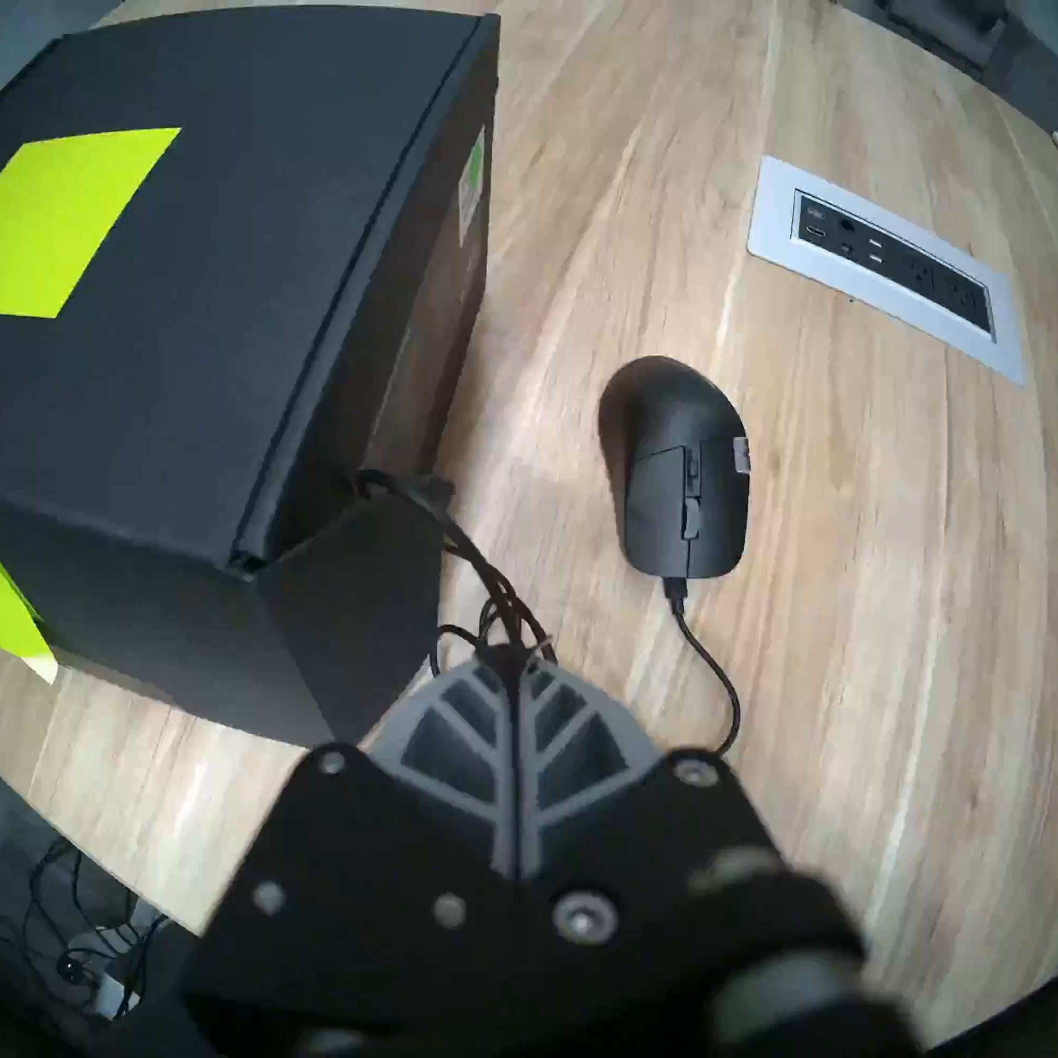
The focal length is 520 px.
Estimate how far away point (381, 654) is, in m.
0.182
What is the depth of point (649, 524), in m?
0.242
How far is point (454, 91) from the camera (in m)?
0.144
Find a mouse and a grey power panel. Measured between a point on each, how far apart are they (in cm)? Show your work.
Mouse: at (672, 470), depth ~ 23.9 cm
Grey power panel: at (892, 267), depth ~ 34.3 cm
Offset across the image ~ 26.6 cm
Depth offset = 34.3 - 23.9 = 10.4 cm
Total distance = sqrt(offset across the image**2 + depth offset**2) = sqrt(26.6**2 + 10.4**2) = 28.6 cm
